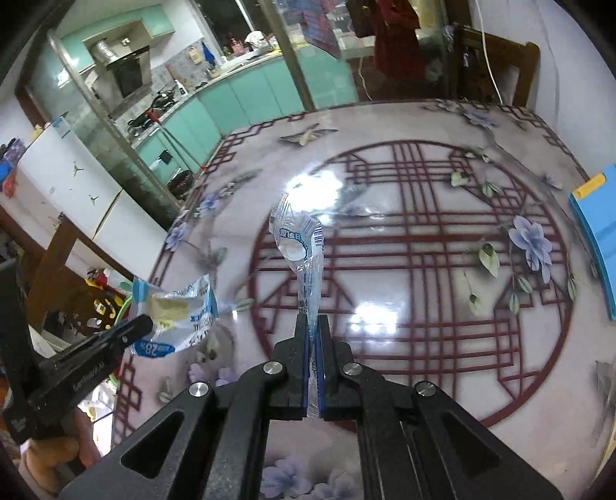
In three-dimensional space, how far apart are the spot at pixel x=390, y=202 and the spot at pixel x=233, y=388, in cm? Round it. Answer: 28 centimeters
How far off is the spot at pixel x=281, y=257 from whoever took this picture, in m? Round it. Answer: 0.30 meters
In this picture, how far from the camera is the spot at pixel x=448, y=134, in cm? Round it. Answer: 33 centimeters
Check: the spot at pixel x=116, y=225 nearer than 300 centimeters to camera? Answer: yes
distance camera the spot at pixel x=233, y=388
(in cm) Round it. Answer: 7 centimeters
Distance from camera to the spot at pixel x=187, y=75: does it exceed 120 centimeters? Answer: yes
